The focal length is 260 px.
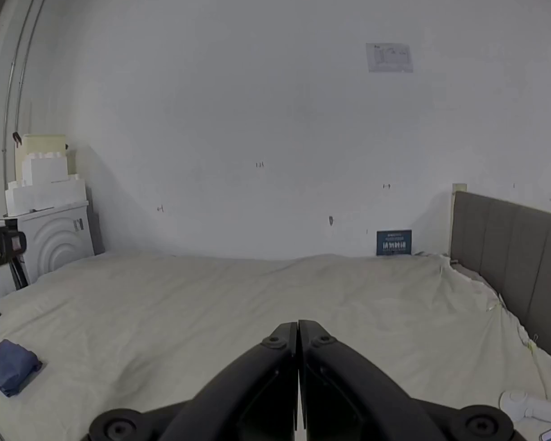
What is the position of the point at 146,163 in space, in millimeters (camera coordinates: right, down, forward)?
(-787, -336, 1403)

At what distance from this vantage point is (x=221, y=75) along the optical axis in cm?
119.6

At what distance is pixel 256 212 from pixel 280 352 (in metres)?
1.215

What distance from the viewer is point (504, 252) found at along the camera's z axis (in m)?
0.539

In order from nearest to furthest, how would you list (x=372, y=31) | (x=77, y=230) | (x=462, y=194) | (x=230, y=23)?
(x=462, y=194) → (x=372, y=31) → (x=230, y=23) → (x=77, y=230)

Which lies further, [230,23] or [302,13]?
[230,23]

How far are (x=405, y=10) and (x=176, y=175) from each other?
1.536m

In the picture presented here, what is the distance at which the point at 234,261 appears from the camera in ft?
4.067

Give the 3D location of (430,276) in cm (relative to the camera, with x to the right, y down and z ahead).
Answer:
(55.2, 20.6, 78.9)

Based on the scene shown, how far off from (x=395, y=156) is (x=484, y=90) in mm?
639

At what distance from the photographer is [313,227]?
1.233 metres

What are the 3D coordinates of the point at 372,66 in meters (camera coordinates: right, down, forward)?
(0.448, -0.738, 1.014)

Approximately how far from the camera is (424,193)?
107.4 cm

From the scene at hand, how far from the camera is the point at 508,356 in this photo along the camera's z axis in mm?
336

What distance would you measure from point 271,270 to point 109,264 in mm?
898

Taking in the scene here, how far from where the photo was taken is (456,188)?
958mm

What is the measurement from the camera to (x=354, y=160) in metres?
1.128

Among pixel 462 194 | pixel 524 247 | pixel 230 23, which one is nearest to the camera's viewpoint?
pixel 524 247

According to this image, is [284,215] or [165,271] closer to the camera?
[165,271]

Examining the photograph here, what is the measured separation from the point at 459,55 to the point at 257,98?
1080 millimetres

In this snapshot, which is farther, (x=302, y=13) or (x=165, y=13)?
(x=165, y=13)

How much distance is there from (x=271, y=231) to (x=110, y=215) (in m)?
1.162

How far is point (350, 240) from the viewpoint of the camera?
1.201m
